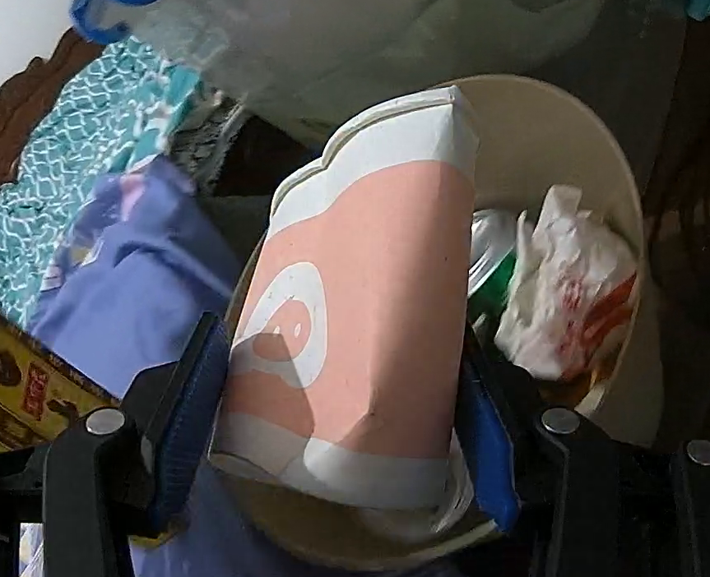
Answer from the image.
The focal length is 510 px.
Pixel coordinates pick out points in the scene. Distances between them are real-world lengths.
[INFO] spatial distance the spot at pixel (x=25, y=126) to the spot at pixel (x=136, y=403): 250 cm.
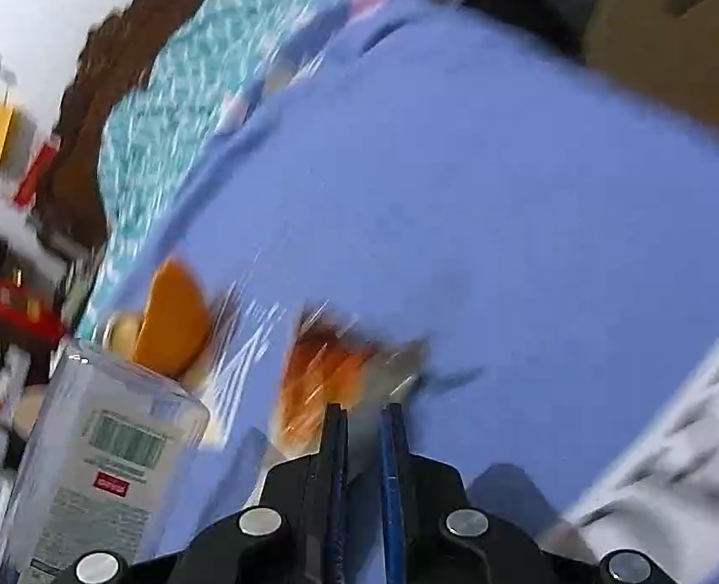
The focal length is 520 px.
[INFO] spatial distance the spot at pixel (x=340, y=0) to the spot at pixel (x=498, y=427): 50 cm.
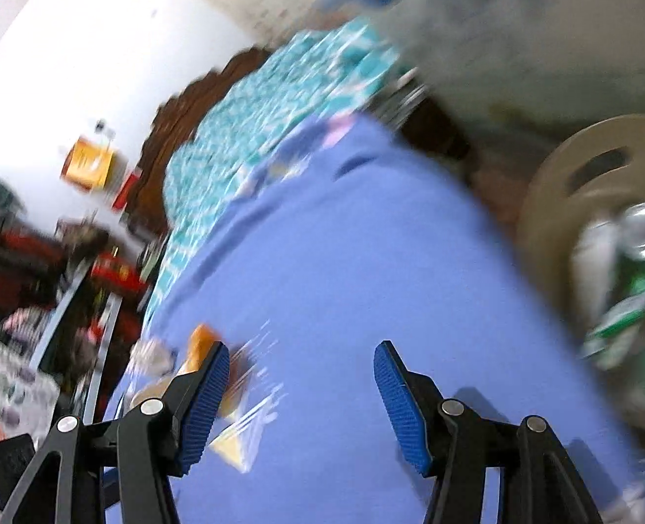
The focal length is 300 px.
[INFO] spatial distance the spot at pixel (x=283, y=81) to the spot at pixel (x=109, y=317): 191 cm.
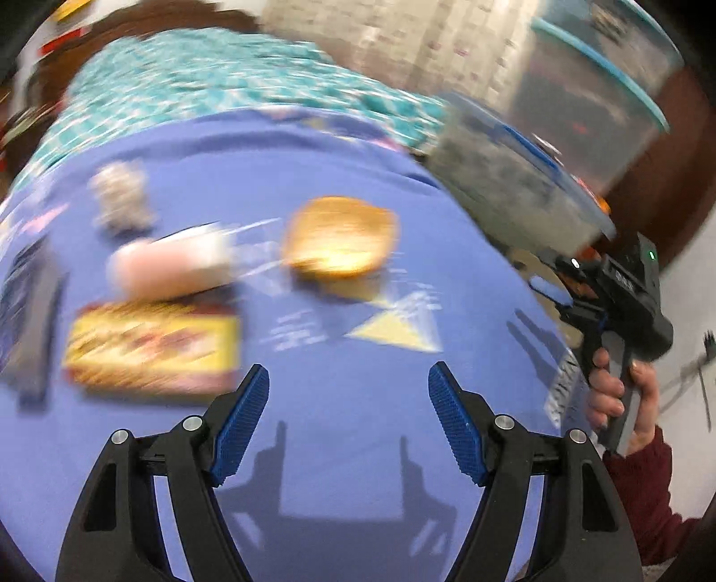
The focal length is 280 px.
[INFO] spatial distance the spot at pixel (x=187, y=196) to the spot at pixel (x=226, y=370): 23 cm.
